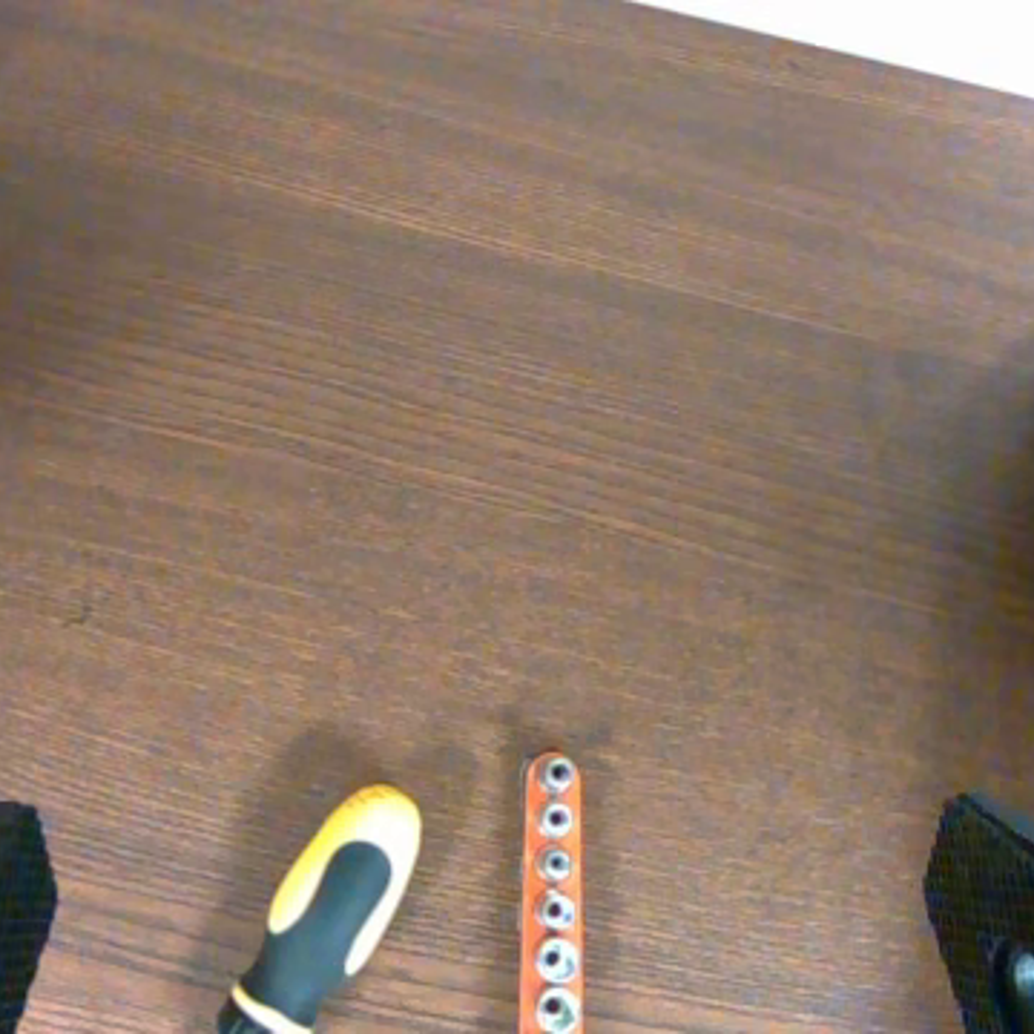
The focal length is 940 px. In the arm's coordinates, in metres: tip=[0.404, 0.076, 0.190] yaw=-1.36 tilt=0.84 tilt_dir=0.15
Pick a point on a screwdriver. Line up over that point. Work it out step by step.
Screwdriver: at (351, 874)
Where the gripper would land: (443, 875)
Gap right in the image: about -0.025 m
Gap up in the image: about 0.000 m
Image right, in the arm's axes = (cos(yaw), sin(yaw)) = (cos(-1.36), sin(-1.36)) = (0.209, -0.978)
Image up, in the arm's axes = (-sin(yaw), cos(yaw)) = (0.978, 0.209)
Move = gap right * image right + gap up * image up = -0.025 * (0.209, -0.978) + 0.000 * (0.978, 0.209) = (-0.005, 0.024) m
Goal = tip + move = (0.404, 0.076) + (-0.005, 0.024) = (0.399, 0.100) m
Distance to move = sqrt((-0.005)^2 + 0.024^2) = 0.025 m
Lined up to begin with (within 0.02 m)? 0.025 >= 0.02, so no
